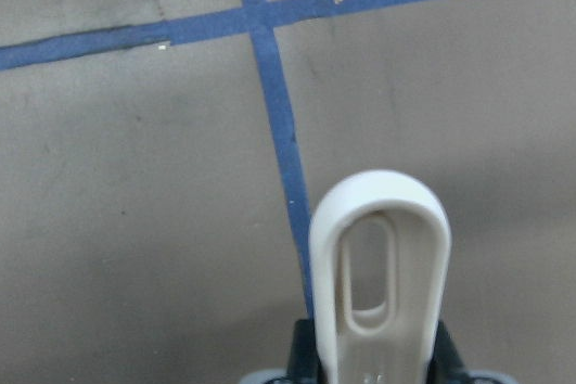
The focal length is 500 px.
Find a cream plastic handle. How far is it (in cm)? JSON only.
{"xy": [375, 350], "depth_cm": 15.3}
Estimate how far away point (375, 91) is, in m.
0.217
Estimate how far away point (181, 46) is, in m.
0.208
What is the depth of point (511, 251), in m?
0.232
